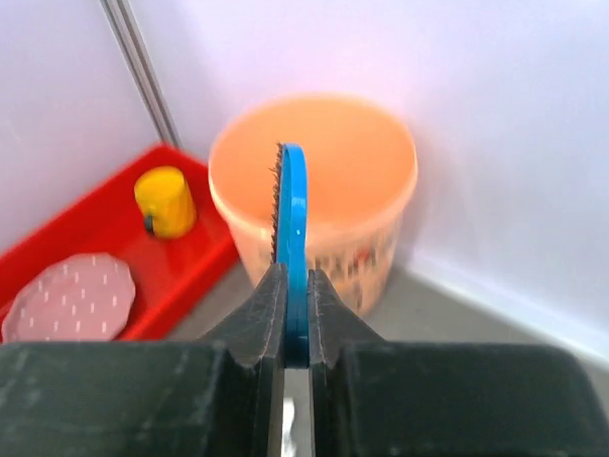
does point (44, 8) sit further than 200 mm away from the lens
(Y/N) Y
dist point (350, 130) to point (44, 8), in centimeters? My estimate is 47.2 cm.
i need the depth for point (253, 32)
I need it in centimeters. Roughly 52.8 cm.
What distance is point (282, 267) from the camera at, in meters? Looks like 0.142 m.
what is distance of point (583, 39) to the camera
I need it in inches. Estimated at 12.8 in.
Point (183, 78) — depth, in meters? The depth is 0.689 m.
